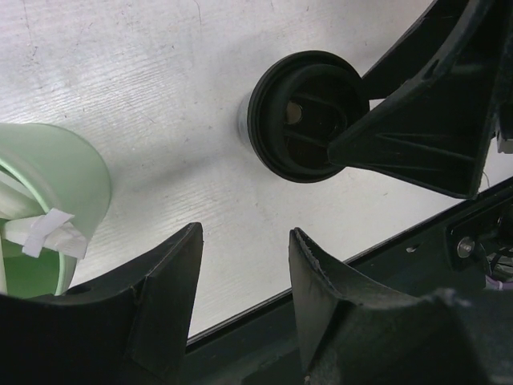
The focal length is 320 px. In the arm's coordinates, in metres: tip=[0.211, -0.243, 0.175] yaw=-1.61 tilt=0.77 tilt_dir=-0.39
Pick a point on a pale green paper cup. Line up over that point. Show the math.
Pale green paper cup: at (30, 162)
Going straight down, the gripper lands at: (197, 186)
Offset right in the image: about -0.090 m
Offset up in the image: about 0.033 m
Image right, in the arm's axes = (cos(yaw), sin(yaw)) = (cos(-1.61), sin(-1.61)) = (-0.039, -0.999)
Image up, in the arm's axes = (-sin(yaw), cos(yaw)) = (0.999, -0.039)
Move = offset right * image right + offset up * image up = -0.090 * (-0.039, -0.999) + 0.033 * (0.999, -0.039) = (0.036, 0.089) m
New position = tip + move = (0.211, -0.243) + (0.036, 0.089) = (0.247, -0.154) m
Distance to move = sqrt(0.036^2 + 0.089^2) = 0.096 m
Already lined up (within 0.02 m)? 0.096 >= 0.02, so no
